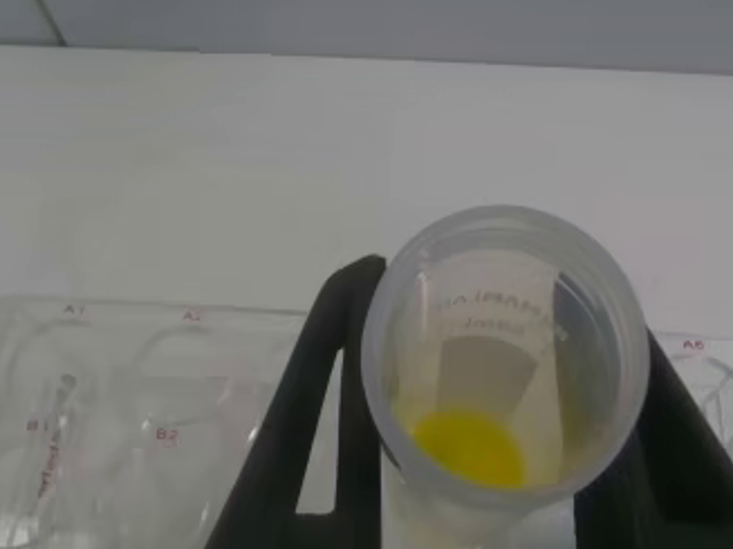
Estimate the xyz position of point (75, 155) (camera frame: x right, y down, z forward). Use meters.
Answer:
(-0.135, -0.055, 0.352)

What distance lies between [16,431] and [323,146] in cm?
17.7

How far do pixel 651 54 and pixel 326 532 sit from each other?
0.333m

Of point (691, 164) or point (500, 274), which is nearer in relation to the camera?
point (500, 274)

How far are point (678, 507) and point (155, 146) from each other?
31.6 cm

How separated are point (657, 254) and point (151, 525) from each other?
22.6cm

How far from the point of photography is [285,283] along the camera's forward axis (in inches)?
12.12

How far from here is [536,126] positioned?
0.342 metres

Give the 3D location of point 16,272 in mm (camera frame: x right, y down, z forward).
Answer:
(-149, 0, 320)

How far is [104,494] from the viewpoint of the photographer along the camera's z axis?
26.0 cm

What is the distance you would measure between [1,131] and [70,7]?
2.69 inches

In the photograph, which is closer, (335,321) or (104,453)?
(335,321)

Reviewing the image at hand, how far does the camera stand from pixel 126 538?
253mm

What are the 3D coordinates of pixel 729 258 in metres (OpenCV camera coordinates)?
(0.153, -0.007, 0.298)

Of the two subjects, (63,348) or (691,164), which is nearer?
(63,348)

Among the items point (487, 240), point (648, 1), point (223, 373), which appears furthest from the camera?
point (648, 1)

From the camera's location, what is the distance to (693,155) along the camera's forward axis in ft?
1.073

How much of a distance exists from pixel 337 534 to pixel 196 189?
278 mm

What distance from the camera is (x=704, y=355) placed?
274mm

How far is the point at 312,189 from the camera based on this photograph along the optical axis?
333mm

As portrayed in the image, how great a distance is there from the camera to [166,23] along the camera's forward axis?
1.215 feet

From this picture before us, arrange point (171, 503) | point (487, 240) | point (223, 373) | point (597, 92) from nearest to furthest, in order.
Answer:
point (487, 240) → point (171, 503) → point (223, 373) → point (597, 92)

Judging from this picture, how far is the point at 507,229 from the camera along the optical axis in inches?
3.89
